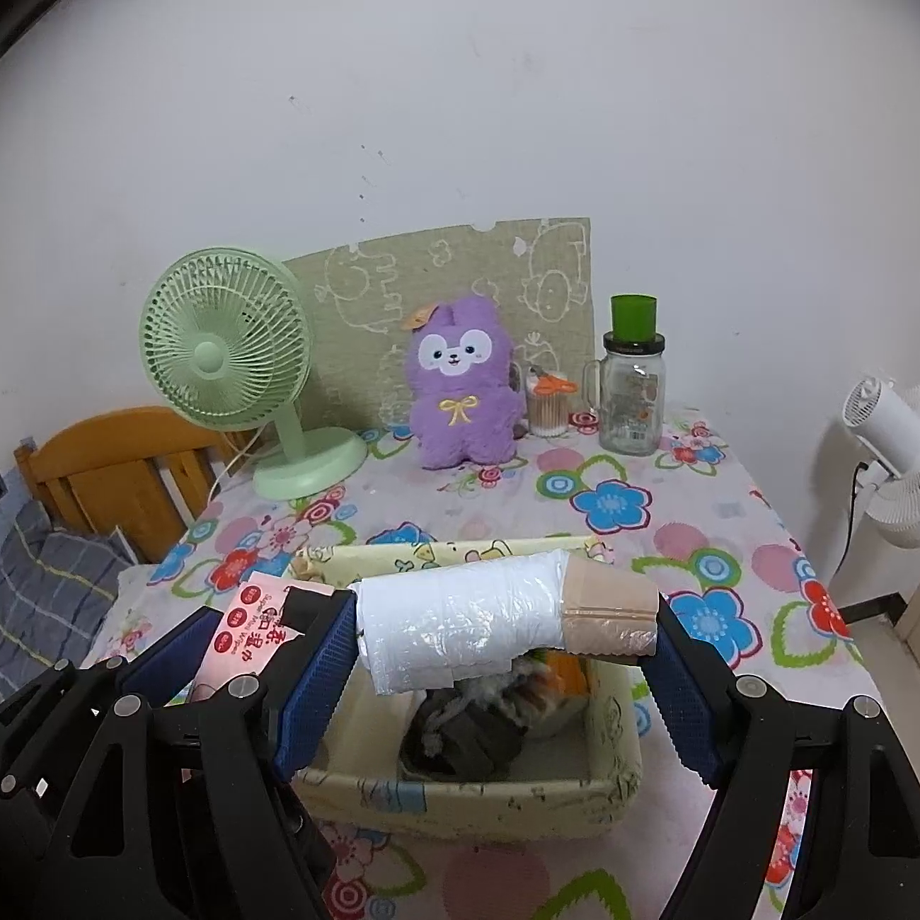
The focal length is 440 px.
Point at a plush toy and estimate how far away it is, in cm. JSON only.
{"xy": [466, 410], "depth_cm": 49.9}
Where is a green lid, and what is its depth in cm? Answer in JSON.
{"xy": [632, 311], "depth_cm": 42.8}
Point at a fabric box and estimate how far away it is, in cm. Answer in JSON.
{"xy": [352, 784], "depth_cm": 13.5}
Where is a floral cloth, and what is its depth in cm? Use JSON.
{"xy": [683, 515], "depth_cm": 40.6}
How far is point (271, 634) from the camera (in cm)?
12.2
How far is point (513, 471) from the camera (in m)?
0.509
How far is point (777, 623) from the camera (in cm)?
27.9
